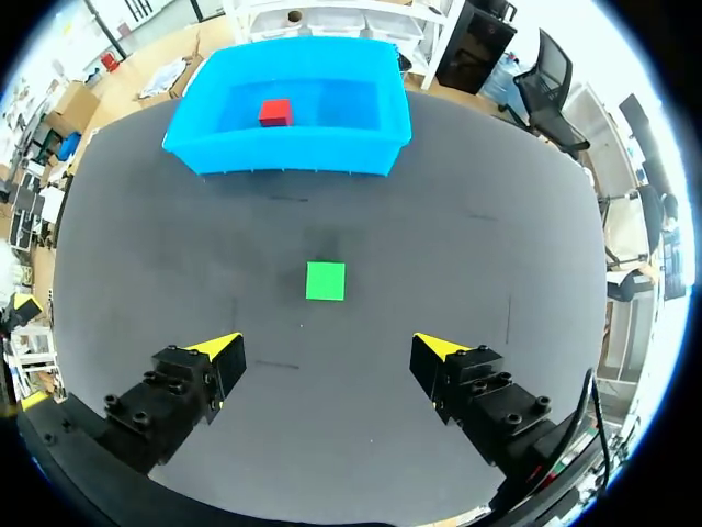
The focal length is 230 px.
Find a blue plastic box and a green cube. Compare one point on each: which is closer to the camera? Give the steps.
Blue plastic box: pixel (342, 87), depth: about 24.0 cm
Green cube: pixel (325, 277), depth: about 18.0 cm
Depths: 18.0 < 24.0
Closer to the camera: green cube
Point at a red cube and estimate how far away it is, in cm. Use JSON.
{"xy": [276, 110], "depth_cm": 20.0}
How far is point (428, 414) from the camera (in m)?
0.188
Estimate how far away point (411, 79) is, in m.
1.115
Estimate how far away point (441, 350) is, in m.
0.085
